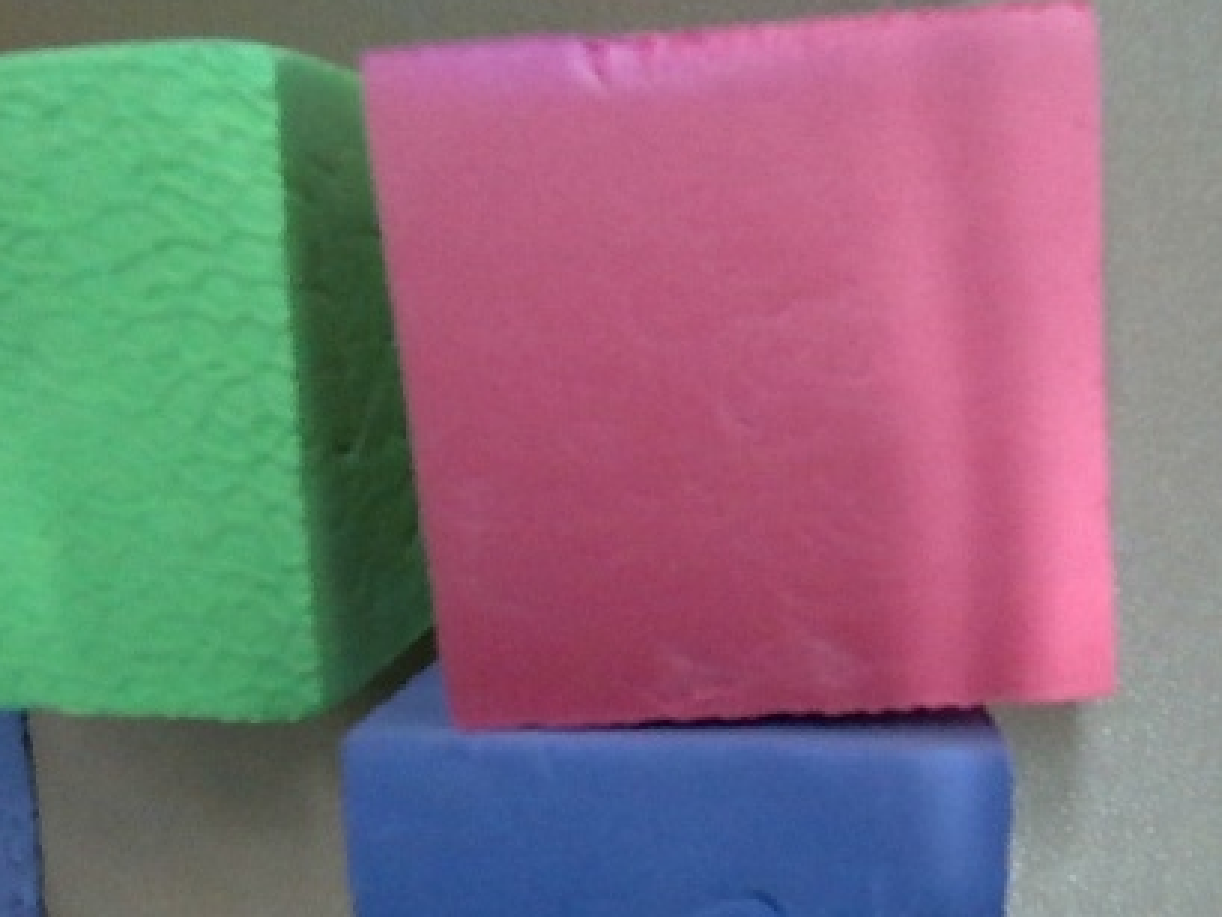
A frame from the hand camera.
Q: A person faces the camera. To push the green block located at column 115, row 464 toward the pink block located at column 748, row 294, which way should they slide it, their right or left?
A: Left
Q: After a 180-degree roll of the camera about its lens axis, is the green block located at column 115, row 464 pictured to the right or left of the pink block located at column 748, row 294?
A: Right
